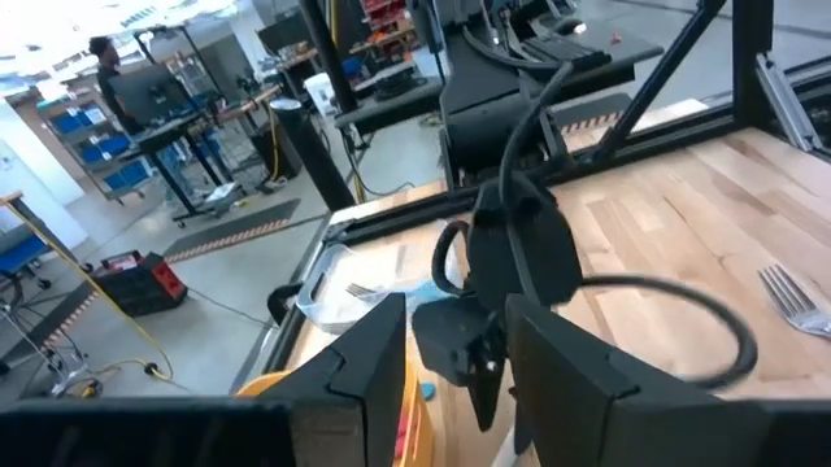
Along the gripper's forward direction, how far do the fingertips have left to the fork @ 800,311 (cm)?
About 22.2 centimeters
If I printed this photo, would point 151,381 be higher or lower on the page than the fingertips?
Lower
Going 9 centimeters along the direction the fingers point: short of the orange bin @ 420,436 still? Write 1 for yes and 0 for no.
1
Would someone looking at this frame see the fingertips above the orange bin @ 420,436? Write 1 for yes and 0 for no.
1
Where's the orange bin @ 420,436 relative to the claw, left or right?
Left
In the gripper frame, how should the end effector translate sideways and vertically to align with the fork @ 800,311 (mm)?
Right by 319 millimeters, down by 128 millimeters
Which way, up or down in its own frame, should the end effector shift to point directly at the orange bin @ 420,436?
Down
